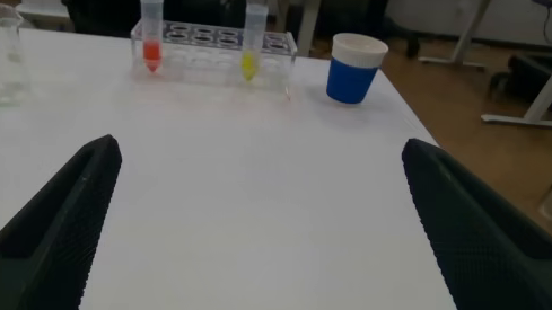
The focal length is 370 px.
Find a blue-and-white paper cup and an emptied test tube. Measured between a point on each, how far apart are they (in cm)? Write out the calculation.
Blue-and-white paper cup: at (358, 50), depth ≈ 49.8 cm
Emptied test tube: at (255, 19), depth ≈ 52.0 cm
Gap across the image ≈ 14.8 cm
Depth gap = 52.0 − 49.8 = 2.2 cm
Total distance = √(gap across the image² + depth gap²) = √(14.8² + 2.2²) = 15.0 cm
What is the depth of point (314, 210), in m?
0.372
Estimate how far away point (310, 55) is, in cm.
279.0
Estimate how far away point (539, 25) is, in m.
3.424
